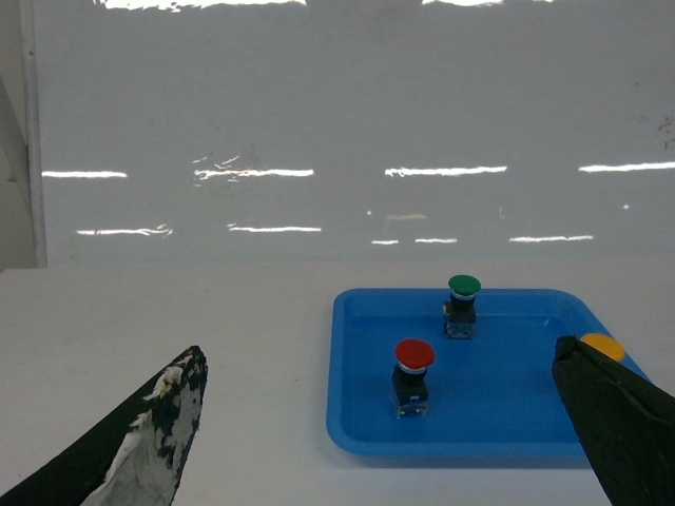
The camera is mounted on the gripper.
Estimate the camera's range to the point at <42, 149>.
0.688 metres from the camera.
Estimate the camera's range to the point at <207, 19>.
0.661 metres from the camera.
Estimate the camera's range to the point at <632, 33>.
0.687 metres from the camera.
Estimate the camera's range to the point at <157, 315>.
0.583 metres from the camera.
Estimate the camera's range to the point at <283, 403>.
0.444 metres from the camera.
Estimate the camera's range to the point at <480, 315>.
0.571 metres from the camera.
